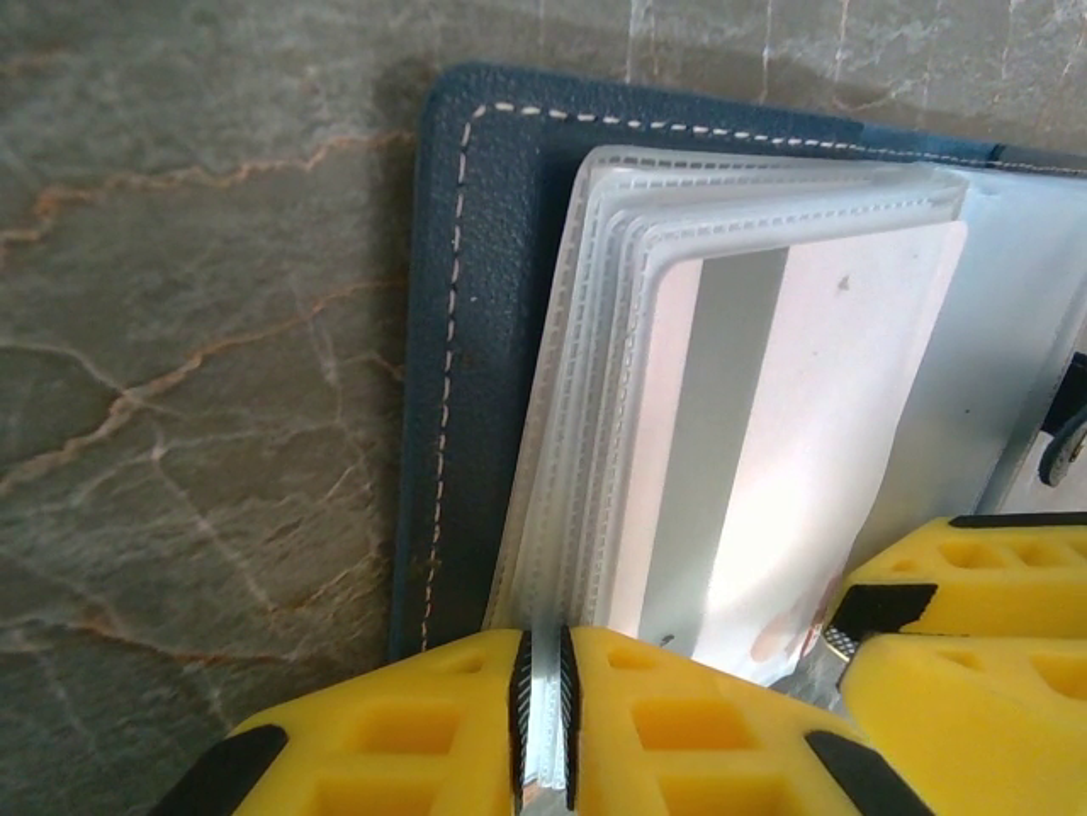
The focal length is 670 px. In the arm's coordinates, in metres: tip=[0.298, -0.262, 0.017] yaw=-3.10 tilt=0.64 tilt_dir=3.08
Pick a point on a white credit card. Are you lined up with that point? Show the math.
White credit card: pixel (799, 442)
Going straight down, the gripper lands at: (543, 657)
Error right in the picture: about 0.041 m
Error up in the picture: about 0.023 m
Picture right, in the arm's axes = (cos(yaw), sin(yaw)) = (cos(-3.10), sin(-3.10)) = (-0.999, -0.042)
Picture up, in the arm's axes = (-sin(yaw), cos(yaw)) = (0.042, -0.999)
Move = error right * picture right + error up * picture up = 0.041 * (-0.999, -0.042) + 0.023 * (0.042, -0.999) = (-0.040, -0.025) m
Target = tip + move = (0.298, -0.262) + (-0.040, -0.025) = (0.258, -0.287) m
Length of the move = sqrt((-0.040)^2 + (-0.025)^2) = 0.047 m
Lined up (within 0.02 m)? 0.047 >= 0.02, so no
